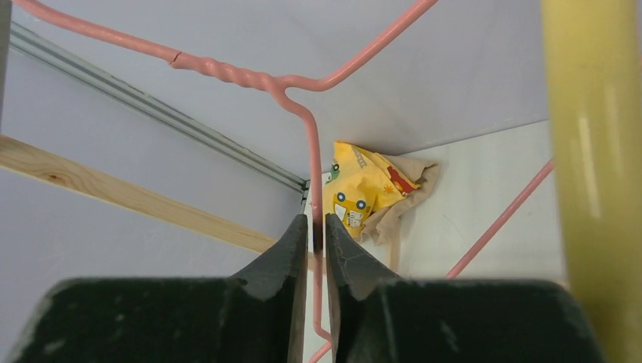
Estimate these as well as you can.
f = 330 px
<question>How far is the spot at (229,17) from me, looking through this camera?
Options: 46.5cm | 8.9cm | 15.4cm | 26.8cm</question>
<answer>46.5cm</answer>
<question>Figure out whether the spot at (483,200) or the spot at (179,308) is nearer the camera.
Options: the spot at (179,308) | the spot at (483,200)</question>
<answer>the spot at (179,308)</answer>
<question>How do the spot at (158,236) and the spot at (306,70) compare, which is closer to the camera?
Options: the spot at (158,236) | the spot at (306,70)</question>
<answer>the spot at (306,70)</answer>
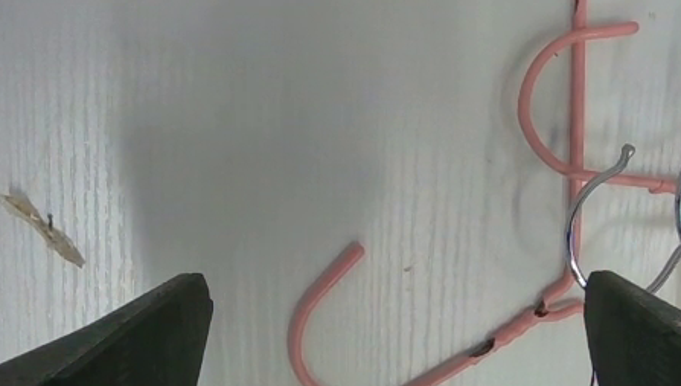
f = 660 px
<question>How far is the spot at (573,35) from me, looking through this camera?
Options: 43.6cm | 22.6cm</question>
<answer>22.6cm</answer>
